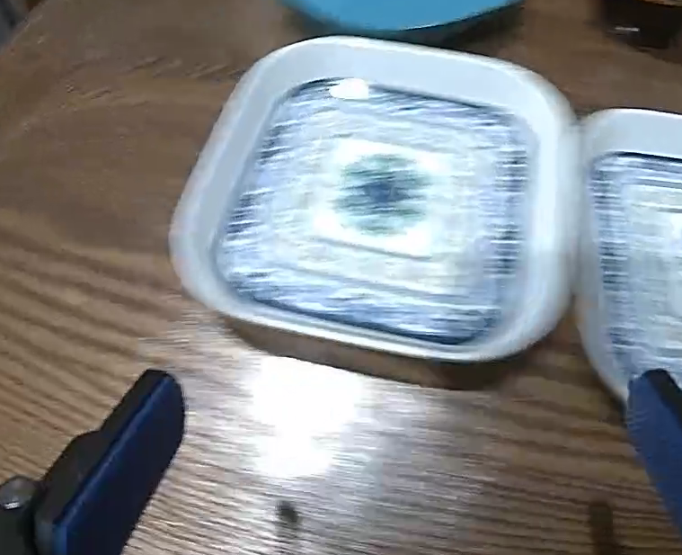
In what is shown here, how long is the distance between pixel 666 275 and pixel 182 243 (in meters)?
0.187

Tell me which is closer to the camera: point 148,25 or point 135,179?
point 135,179

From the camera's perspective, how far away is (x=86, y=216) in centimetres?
22.6

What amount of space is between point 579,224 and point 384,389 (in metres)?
0.102

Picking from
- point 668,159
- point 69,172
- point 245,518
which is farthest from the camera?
point 69,172

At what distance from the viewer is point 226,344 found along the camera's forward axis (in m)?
0.195

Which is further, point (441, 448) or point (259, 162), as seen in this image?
point (259, 162)

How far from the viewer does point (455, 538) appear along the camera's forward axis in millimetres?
159

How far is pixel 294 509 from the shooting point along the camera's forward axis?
0.551 ft

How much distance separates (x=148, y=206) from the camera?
0.225m

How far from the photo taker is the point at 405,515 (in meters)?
0.164

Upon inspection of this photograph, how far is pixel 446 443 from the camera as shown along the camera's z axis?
0.568 feet

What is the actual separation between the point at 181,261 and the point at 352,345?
0.227ft

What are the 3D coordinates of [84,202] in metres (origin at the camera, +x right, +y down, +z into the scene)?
(-0.116, -0.031, 0.229)

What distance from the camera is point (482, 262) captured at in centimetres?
20.0

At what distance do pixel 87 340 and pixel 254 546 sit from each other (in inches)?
3.90

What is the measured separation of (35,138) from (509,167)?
0.236 m

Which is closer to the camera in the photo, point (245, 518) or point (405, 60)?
point (245, 518)

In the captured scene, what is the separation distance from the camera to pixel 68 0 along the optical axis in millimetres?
309

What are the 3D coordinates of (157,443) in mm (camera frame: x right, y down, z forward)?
(-36, 32, 99)

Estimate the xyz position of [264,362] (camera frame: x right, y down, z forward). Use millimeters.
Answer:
(-27, 30, 190)

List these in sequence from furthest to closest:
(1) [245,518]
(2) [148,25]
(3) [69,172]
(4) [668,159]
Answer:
(2) [148,25] → (3) [69,172] → (4) [668,159] → (1) [245,518]

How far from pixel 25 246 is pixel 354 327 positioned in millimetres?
154
